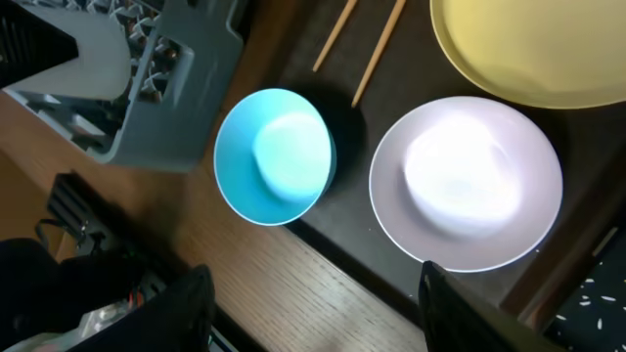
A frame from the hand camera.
> Would a 0.1 meters advance of the TCP along its approach vector fall short of the yellow plate seen at <538, 49>? Answer yes or no.
Yes
> How far is the white bowl seen at <466, 177> from my fingertips?
0.202 meters
> What's the planar correction from the current tool axis to the yellow plate seen at <538, 49>?
Right: 0.169 meters, up: 0.059 meters
